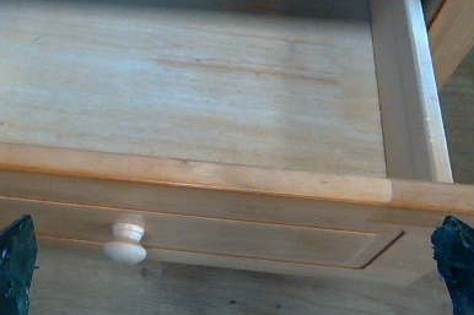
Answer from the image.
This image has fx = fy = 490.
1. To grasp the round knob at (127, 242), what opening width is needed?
The round knob at (127, 242) measures 0.019 m across.
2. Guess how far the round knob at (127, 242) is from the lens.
The round knob at (127, 242) appears at a camera distance of 0.265 m.
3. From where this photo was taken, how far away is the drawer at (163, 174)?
Along the camera's viewing axis, the drawer at (163, 174) is 0.216 m out.
